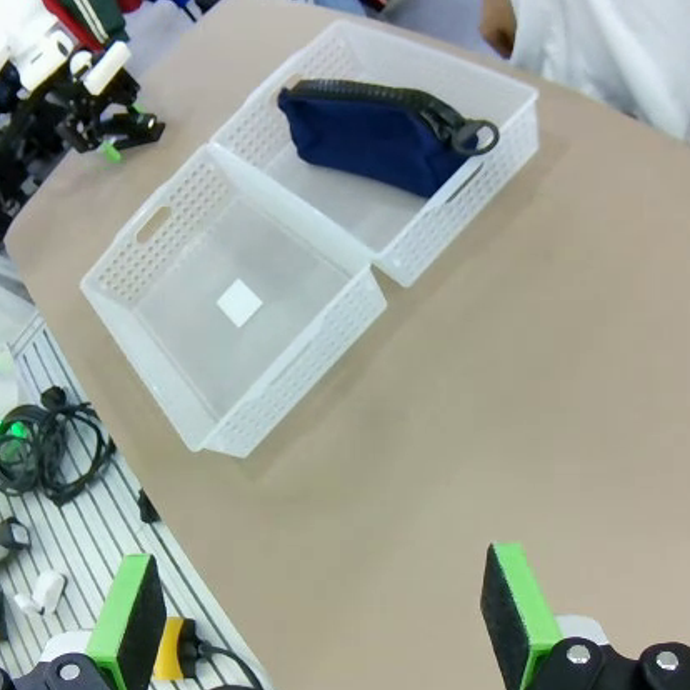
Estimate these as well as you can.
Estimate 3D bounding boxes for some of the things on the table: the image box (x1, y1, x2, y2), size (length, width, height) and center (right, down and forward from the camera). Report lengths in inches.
white plastic basket: [82, 147, 387, 457], [12.2, 8.9, 2.9], [-5.0, -2.4, 23.3] in

